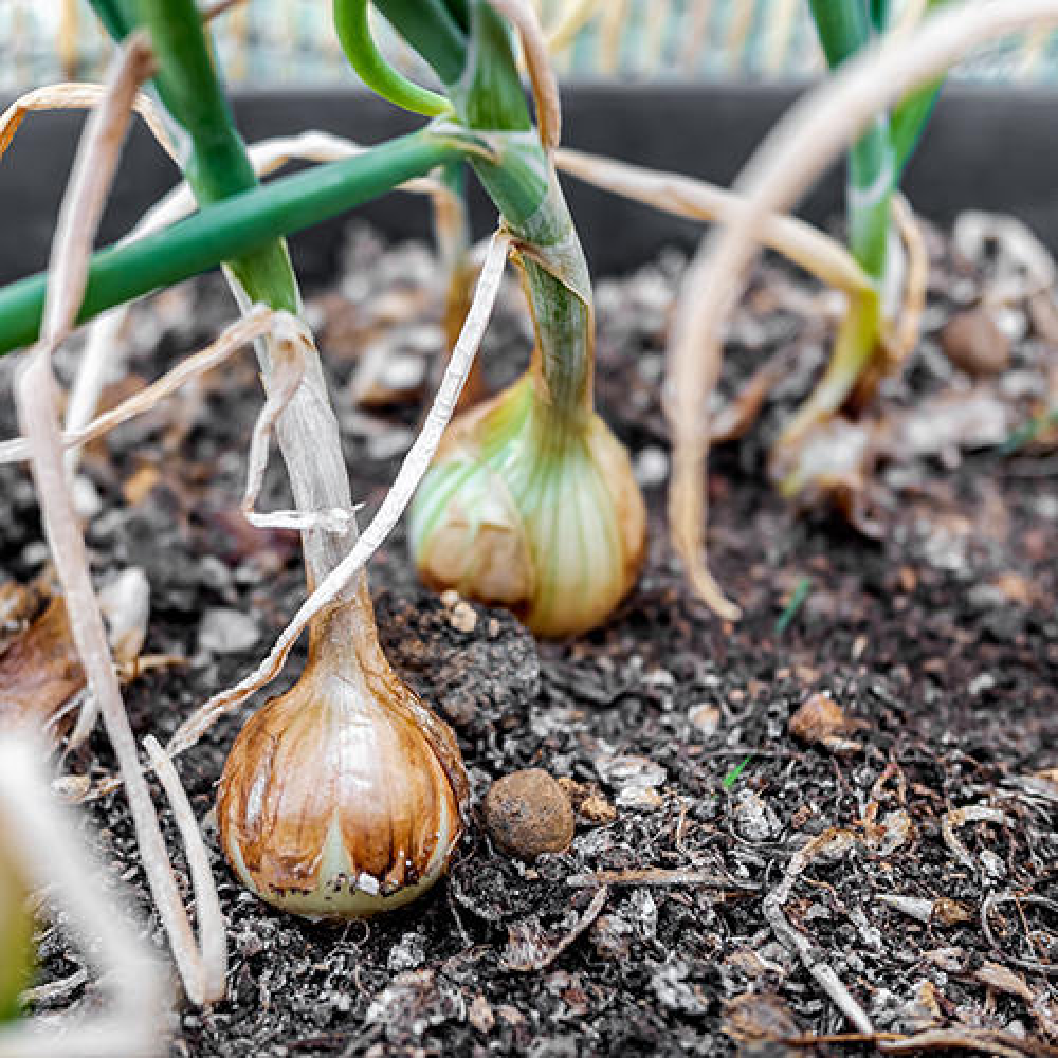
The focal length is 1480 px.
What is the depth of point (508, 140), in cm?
33.0
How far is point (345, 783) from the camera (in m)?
0.332
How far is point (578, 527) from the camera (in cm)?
41.3
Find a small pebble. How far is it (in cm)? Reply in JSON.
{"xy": [530, 815], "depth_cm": 35.4}
